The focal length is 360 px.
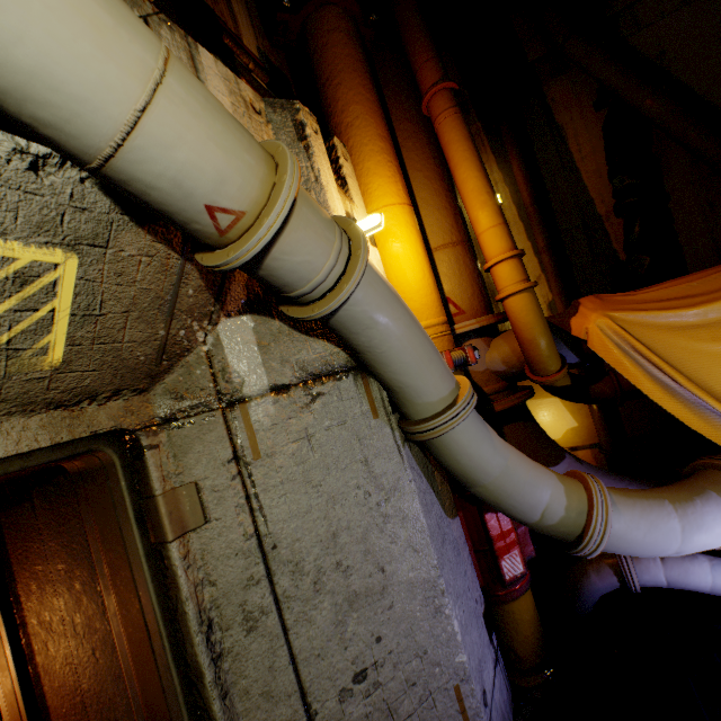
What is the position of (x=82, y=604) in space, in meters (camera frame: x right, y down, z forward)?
(-1.36, 1.19, 1.76)

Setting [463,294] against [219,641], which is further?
[463,294]

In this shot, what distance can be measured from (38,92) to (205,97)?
34 cm

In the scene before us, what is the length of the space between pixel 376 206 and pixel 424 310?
858mm

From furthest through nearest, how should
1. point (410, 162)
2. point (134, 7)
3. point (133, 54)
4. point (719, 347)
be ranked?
point (410, 162) > point (719, 347) > point (134, 7) > point (133, 54)

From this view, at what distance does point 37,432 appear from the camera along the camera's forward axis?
1170mm

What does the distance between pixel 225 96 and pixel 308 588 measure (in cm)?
232

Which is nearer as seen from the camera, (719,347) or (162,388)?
(162,388)

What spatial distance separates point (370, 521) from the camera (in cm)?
186

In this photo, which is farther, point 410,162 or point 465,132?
point 410,162

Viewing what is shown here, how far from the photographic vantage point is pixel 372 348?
169 cm

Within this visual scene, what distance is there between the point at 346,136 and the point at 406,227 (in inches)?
32.9

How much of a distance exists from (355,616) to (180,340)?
154cm

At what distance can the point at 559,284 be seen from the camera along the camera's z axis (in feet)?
12.6

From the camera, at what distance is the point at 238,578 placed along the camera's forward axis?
5.12ft

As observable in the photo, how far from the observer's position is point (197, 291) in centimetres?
150

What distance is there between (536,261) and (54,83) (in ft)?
14.3

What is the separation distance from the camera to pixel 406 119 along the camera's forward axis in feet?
11.1

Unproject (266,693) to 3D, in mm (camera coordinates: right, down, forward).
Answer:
(-401, 1418, 1535)

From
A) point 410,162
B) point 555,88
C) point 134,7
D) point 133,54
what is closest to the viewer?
point 133,54

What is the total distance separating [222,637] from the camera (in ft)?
4.92

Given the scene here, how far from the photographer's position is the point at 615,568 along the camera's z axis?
2617 mm

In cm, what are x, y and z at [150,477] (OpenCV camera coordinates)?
(-85, 47, 145)
